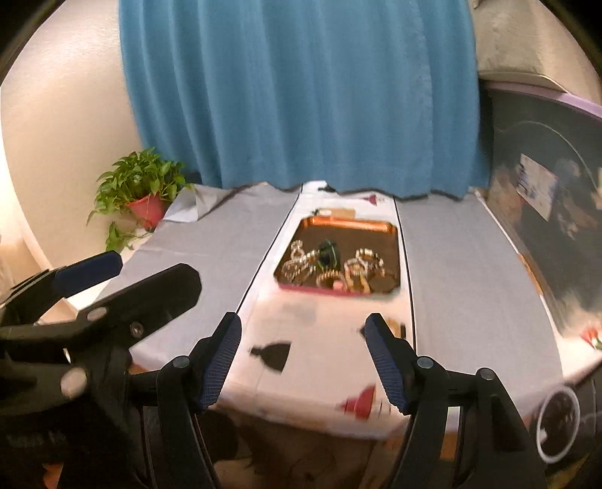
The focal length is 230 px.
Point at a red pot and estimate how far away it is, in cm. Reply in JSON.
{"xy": [149, 209], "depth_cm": 68.3}
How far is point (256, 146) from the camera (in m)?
0.762
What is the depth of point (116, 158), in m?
0.653
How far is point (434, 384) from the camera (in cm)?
6.1
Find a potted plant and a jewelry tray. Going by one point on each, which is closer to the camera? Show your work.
Potted plant: pixel (143, 186), depth: about 65.0 cm
Jewelry tray: pixel (352, 235), depth: about 57.3 cm
Comparison: 57.3 < 65.0
Answer: jewelry tray
